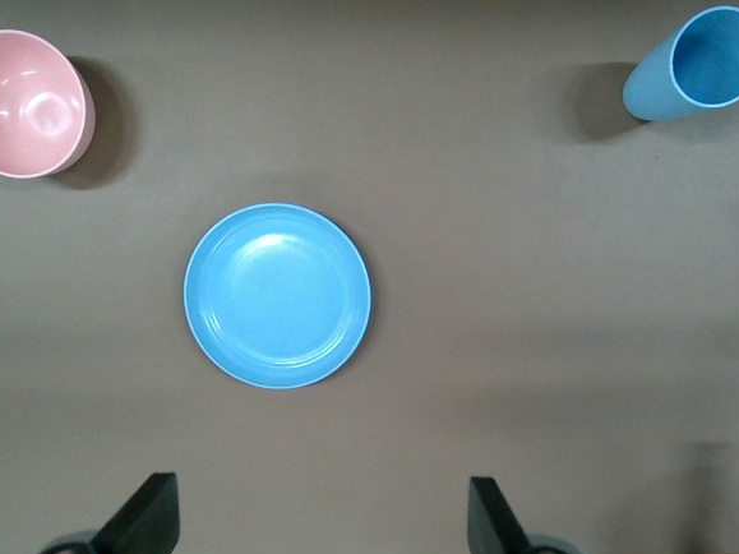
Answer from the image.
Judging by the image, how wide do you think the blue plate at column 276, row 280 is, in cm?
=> 20 centimeters
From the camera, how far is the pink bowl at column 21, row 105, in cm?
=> 50 centimeters
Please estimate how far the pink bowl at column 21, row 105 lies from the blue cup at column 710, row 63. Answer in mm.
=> 679 millimeters
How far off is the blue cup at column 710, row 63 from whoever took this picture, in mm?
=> 458 millimeters
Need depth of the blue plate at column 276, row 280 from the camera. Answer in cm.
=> 54 centimeters
